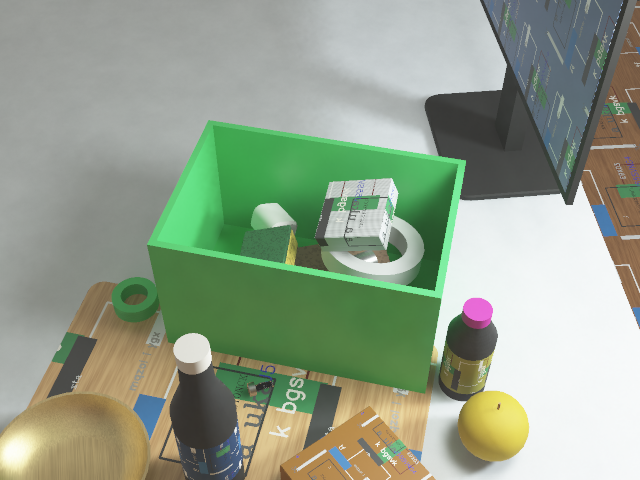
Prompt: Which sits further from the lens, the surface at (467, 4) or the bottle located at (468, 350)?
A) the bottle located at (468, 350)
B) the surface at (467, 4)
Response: B

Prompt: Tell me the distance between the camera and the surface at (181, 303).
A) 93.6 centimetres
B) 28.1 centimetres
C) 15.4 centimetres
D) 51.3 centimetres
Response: A

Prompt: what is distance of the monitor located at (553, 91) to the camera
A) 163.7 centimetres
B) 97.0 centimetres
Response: B

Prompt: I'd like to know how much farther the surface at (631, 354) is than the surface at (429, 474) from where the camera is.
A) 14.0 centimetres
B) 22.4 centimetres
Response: A

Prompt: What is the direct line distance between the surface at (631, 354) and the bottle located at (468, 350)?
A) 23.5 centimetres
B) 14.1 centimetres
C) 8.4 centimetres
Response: A

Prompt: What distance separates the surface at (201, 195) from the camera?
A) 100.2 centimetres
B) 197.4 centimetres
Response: A

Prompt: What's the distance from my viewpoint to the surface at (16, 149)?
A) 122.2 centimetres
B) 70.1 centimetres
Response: A

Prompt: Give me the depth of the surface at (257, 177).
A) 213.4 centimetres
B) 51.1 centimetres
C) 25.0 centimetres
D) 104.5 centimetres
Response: D

